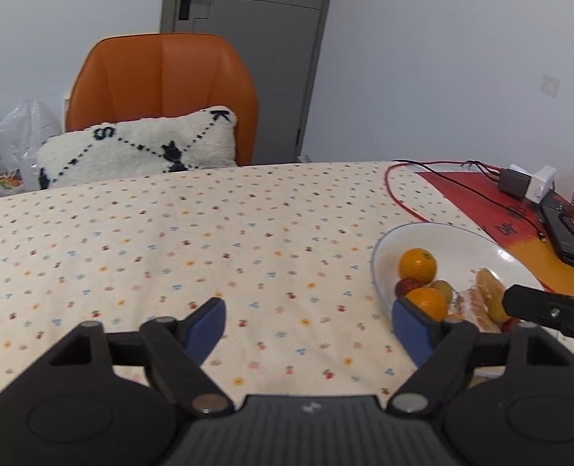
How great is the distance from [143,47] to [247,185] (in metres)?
0.558

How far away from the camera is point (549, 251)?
43.5cm

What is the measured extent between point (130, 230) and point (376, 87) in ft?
4.280

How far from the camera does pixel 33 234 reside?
30.9 centimetres

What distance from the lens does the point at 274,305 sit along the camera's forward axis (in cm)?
28.8

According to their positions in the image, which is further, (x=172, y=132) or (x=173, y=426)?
(x=172, y=132)

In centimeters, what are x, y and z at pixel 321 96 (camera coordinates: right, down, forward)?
(18.4, -75.8, 178.1)

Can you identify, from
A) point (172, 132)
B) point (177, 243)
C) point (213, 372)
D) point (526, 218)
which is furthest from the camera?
point (172, 132)

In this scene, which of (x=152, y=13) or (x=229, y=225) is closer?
(x=229, y=225)

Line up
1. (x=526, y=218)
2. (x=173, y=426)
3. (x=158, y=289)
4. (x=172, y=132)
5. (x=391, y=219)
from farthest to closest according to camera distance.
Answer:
(x=172, y=132) → (x=526, y=218) → (x=391, y=219) → (x=158, y=289) → (x=173, y=426)

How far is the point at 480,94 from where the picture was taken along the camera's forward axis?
0.878 meters

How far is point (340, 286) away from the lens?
1.046ft

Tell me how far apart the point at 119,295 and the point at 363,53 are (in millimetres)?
1493

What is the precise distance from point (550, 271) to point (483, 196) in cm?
20.0

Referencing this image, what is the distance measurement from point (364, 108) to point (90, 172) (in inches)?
47.89

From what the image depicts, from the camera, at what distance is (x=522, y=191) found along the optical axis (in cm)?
54.5

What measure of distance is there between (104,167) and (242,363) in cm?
55.7

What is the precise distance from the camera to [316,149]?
1.904 meters

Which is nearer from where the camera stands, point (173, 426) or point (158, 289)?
point (173, 426)

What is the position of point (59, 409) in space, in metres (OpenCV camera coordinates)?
(-0.046, 0.036, 0.051)

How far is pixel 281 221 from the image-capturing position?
39.2cm

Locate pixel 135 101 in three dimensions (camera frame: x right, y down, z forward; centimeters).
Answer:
(-37.4, -31.6, 72.9)

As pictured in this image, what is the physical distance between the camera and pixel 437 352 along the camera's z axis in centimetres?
7.8
